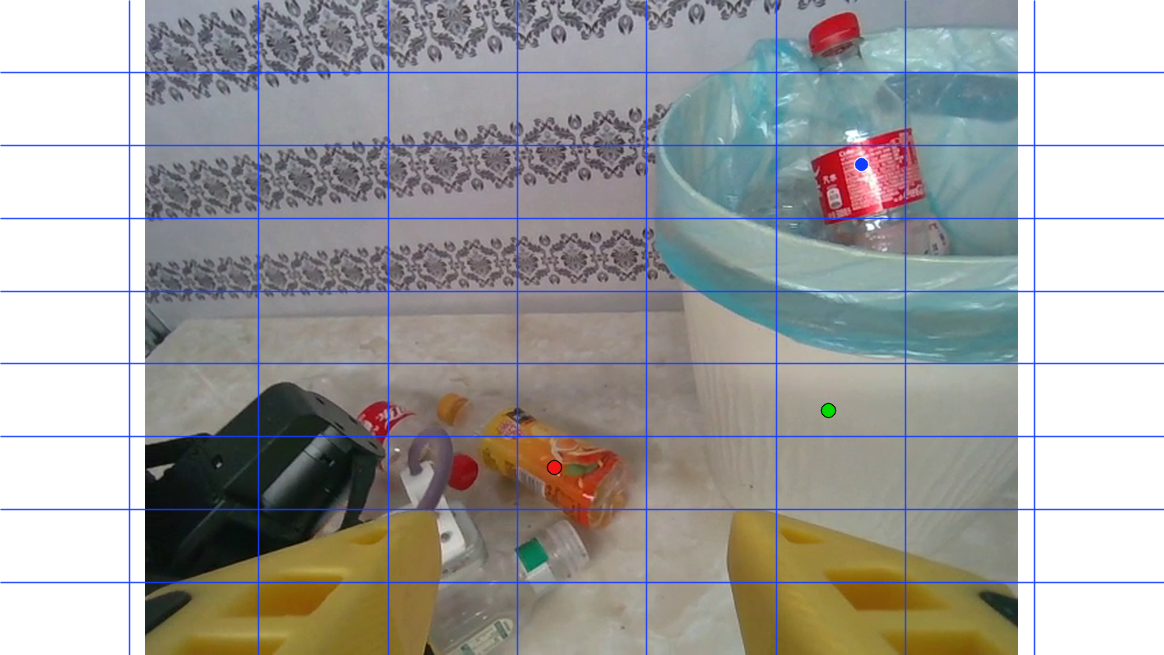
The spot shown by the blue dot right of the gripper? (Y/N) Y
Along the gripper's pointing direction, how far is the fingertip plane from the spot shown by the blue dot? 27.8 cm
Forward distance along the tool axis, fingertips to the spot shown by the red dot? 28.0 cm
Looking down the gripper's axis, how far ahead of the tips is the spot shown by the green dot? 16.3 cm
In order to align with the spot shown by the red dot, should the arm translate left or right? left
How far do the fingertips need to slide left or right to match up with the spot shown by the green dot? 12.7 cm to the right
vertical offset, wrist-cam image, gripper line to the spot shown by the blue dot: 2.2 cm up
